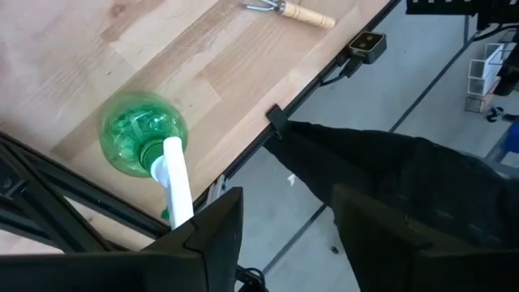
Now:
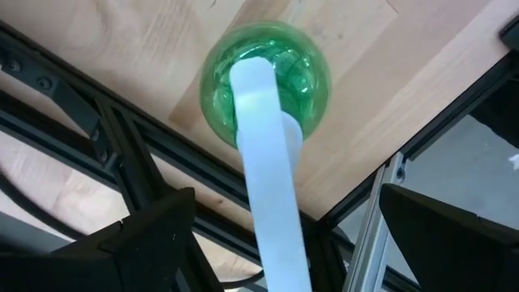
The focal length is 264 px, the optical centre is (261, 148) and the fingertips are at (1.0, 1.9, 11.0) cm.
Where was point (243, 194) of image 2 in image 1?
[117, 209]
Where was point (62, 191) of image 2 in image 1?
out of view
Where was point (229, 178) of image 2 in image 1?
[105, 197]
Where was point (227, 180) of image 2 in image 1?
[102, 199]
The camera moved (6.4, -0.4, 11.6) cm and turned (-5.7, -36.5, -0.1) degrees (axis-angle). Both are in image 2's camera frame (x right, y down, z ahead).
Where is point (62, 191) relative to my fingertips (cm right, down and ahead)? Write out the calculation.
In image 1: out of view, so can't triangulate
Depth by eye ≈ 25.1 cm
Right of the camera ≈ -19.3 cm
Down from the camera ≈ 4.1 cm
Offset = (right, down, depth) - fingertips = (-19.3, 4.1, 25.1) - (1.0, 1.9, 11.0) = (-20.3, 2.2, 14.1) cm
Between the fingers? no
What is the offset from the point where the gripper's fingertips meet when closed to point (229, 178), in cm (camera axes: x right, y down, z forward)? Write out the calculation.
In image 1: (105, 197)
Lens distortion: small
With the camera's turn undone = (105, 197) rotated by (5.7, 36.5, 0.1) degrees = (289, 165)
Disparity in x = 289 - 229 = 60 px
Pixels from centre = 289 - 261 = 28 px
Depth = (focal length * move right - pixels from centre * move ahead) / disparity = (264 * 6.4 - 28 * 11.6) / 60 = (1689.6 - 324.8) / 60 = 1364.8 / 60 = 22.7 cm
Right of the camera = (x - centre x) * depth / focal length = (229 - 261) * 22.7 / 264 = -2.8 cm
Down from the camera = (y - centre y) * depth / focal length = (178 - 148) * 22.7 / 264 = 2.6 cm
Offset = (right, down, depth) - fingertips = (-2.8, 2.6, 22.7) - (1.0, 1.9, 11.0) = (-3.8, 0.7, 11.7) cm
Between the fingers? no
